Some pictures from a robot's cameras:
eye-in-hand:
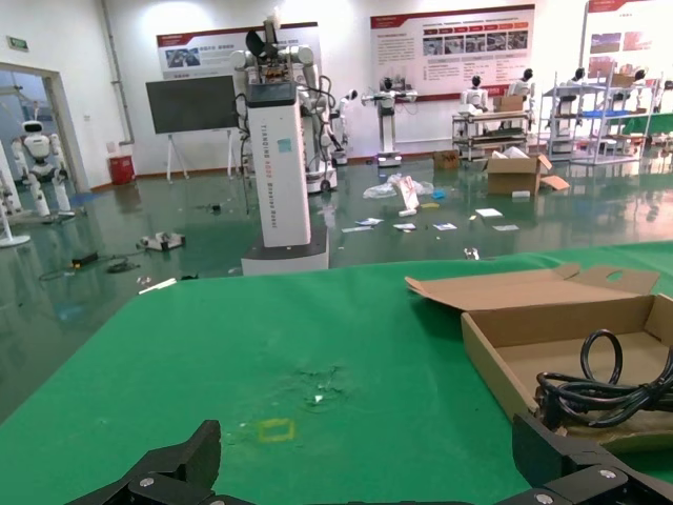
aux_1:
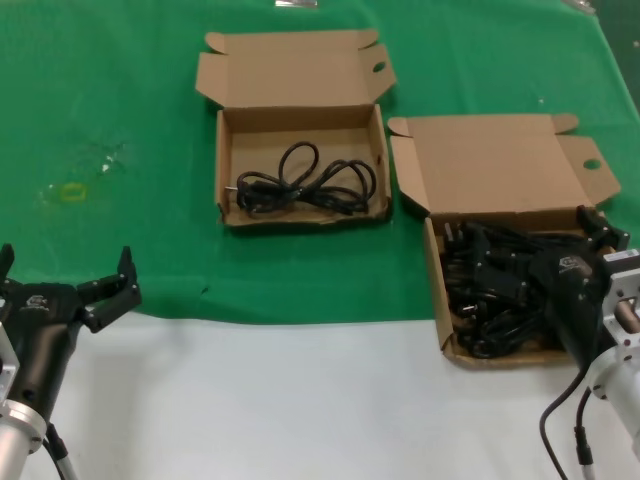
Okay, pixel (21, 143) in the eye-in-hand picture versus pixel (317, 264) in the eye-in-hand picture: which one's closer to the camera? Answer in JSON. {"value": "pixel (317, 264) in the eye-in-hand picture"}
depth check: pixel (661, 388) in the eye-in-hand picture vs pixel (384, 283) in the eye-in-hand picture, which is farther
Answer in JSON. {"value": "pixel (384, 283) in the eye-in-hand picture"}
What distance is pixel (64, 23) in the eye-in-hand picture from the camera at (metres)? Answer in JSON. {"value_m": 5.39}
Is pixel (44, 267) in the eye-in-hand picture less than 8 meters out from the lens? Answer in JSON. {"value": true}
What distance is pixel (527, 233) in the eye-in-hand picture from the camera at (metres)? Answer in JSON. {"value_m": 3.20}
